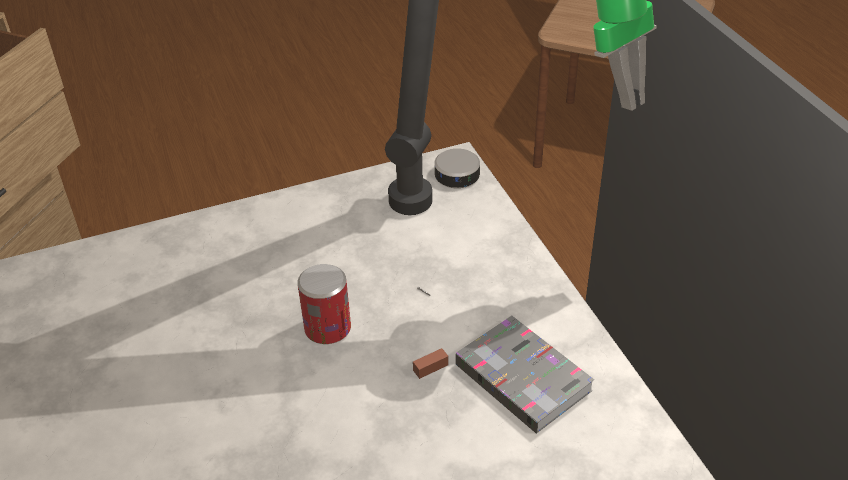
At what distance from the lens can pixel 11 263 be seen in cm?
166.2

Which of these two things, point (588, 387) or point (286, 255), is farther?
point (286, 255)

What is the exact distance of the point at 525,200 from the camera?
9.532ft

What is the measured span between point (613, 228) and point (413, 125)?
2.273 feet

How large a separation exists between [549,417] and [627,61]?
0.53m

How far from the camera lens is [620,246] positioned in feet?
6.96

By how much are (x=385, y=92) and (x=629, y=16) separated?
2.07m

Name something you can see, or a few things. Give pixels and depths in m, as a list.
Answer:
- book (524, 373): 1.423 m
- block (430, 363): 1.446 m

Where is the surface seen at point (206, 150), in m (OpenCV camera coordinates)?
(-0.704, -0.290, 3.127)

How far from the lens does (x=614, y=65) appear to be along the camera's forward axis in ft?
4.62

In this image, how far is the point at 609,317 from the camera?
227.1 cm

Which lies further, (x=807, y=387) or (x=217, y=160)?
(x=217, y=160)

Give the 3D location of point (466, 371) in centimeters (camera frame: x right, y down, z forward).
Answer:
(6.4, 19.8, 145.4)

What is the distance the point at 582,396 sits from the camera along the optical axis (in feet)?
4.66

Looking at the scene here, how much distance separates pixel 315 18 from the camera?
12.324ft

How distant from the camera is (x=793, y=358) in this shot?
1.62 meters

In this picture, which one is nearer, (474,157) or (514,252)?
(514,252)

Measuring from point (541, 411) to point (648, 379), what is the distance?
863mm
